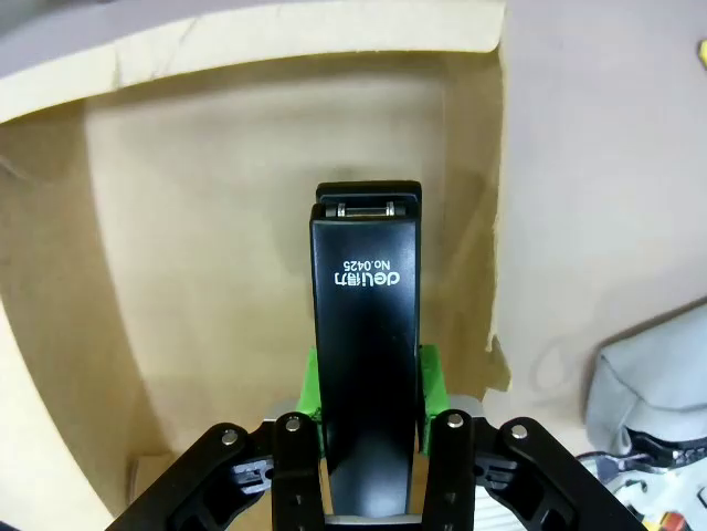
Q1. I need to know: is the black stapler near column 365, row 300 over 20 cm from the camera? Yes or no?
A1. no

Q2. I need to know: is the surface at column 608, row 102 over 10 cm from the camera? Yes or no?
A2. yes

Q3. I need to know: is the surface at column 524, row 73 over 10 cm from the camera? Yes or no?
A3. yes

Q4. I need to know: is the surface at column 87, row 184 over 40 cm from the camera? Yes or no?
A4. no

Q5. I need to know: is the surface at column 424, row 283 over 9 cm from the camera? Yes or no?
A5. yes

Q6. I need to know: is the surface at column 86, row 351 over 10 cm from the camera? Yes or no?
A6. yes

